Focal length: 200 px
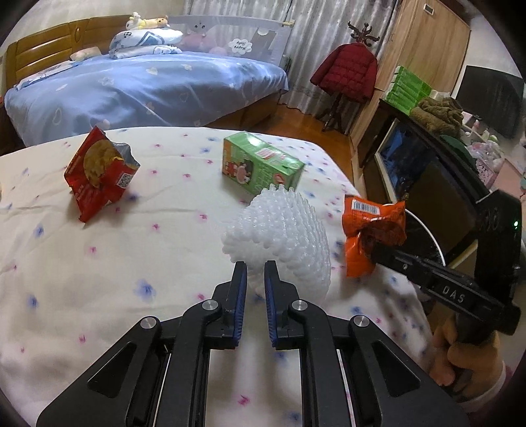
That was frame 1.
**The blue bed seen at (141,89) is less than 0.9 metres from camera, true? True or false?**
true

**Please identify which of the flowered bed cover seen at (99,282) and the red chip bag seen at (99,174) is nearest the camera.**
the flowered bed cover

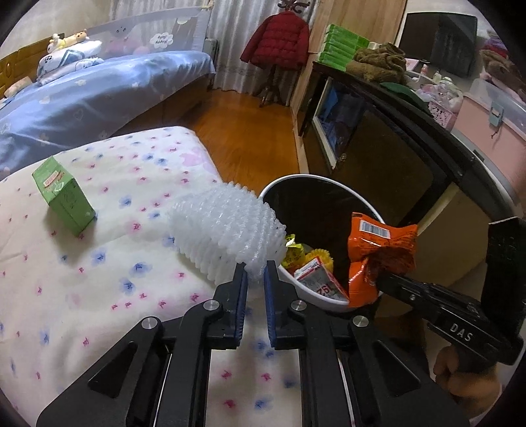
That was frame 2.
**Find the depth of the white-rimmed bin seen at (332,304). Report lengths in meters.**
approximately 0.165 metres

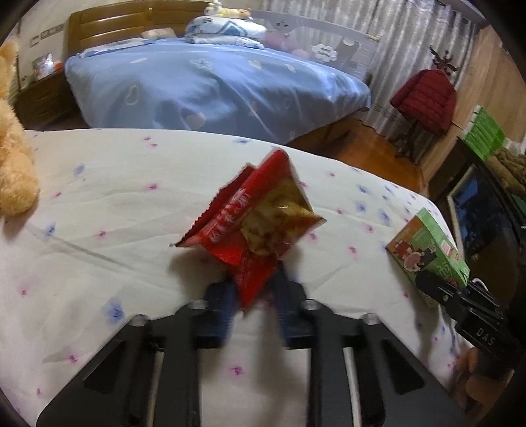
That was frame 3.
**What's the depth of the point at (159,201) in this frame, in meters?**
approximately 0.144 metres

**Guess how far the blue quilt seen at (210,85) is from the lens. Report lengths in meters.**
approximately 0.292 metres

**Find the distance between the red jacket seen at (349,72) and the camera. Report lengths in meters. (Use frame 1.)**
approximately 1.490 metres

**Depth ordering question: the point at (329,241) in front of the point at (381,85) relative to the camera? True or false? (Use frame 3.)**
true

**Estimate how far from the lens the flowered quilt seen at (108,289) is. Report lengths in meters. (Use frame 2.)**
approximately 0.114 metres

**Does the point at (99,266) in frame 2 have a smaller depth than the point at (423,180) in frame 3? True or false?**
true

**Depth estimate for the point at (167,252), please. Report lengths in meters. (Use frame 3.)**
approximately 0.121 metres

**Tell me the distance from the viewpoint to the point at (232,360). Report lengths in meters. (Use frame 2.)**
approximately 0.107 metres

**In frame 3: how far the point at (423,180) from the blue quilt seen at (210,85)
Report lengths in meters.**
approximately 1.941 metres

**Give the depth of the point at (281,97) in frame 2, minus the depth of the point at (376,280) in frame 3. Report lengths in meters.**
1.886 metres

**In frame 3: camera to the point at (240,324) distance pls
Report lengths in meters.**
approximately 0.103 metres

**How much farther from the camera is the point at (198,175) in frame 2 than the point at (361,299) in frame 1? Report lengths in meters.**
0.053 metres

